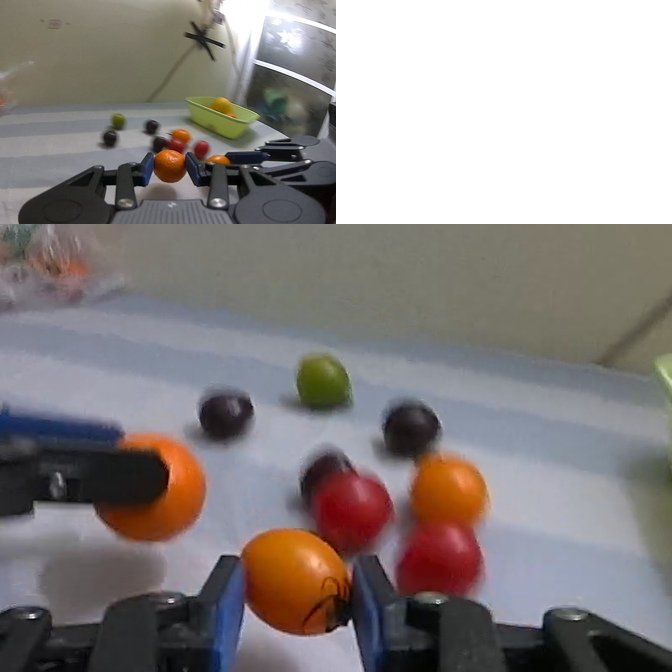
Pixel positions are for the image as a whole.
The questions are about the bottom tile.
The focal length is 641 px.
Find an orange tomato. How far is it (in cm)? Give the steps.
Location: (295, 582)
Edges: (291, 528), (304, 636)
Size in the image = √((304 - 291)² + (636 - 528)²) = 109 px
Real size ≈ 2.4 cm
Depth = focal length · real size / size in the image = 641 · 2.4 / 109 = 14.1 cm
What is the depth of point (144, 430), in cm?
32.8
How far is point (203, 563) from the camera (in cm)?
23.1
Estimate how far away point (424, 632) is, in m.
0.10
